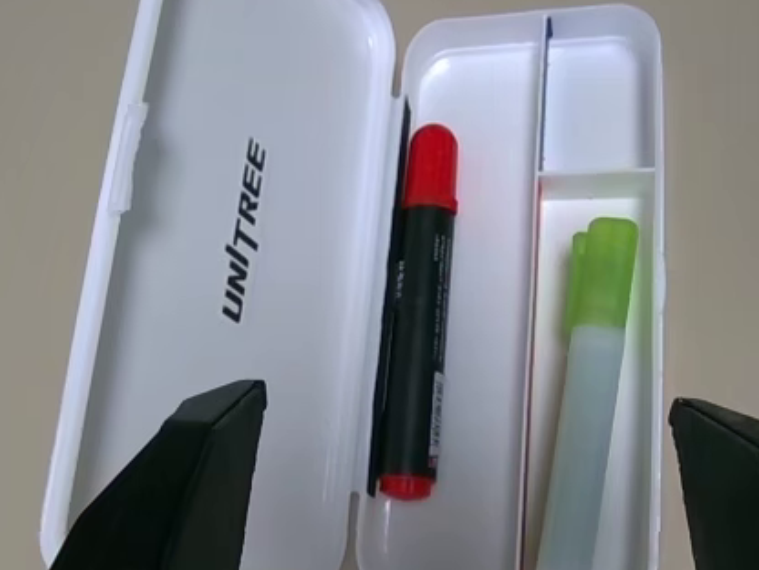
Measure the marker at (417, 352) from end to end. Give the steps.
True size ≈ 12.4 cm
Edges: (407, 500), (433, 124)
Size in pixels = √((433 - 407)² + (500 - 124)²) = 377 px
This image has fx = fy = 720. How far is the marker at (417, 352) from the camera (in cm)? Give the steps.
Distance = focal length × true size / size in pixels = 720 × 12.4 / 377 = 23.7 cm
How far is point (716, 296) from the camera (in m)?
0.219
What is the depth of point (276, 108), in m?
0.212
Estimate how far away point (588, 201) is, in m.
0.232
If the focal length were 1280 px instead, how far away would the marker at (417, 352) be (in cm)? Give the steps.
Distance = focal length × true size / size in pixels = 1280 × 12.4 / 377 = 42.1 cm
